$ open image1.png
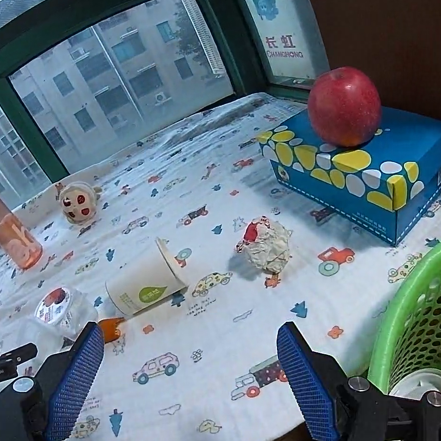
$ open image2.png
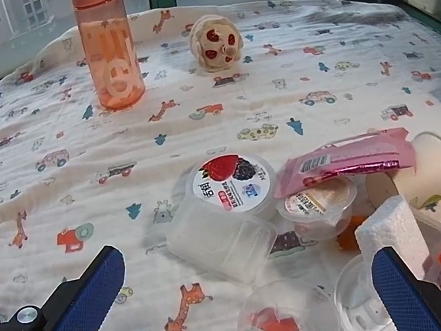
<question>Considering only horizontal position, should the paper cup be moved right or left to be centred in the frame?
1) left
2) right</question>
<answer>1</answer>
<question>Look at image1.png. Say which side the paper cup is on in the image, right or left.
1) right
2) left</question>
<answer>2</answer>
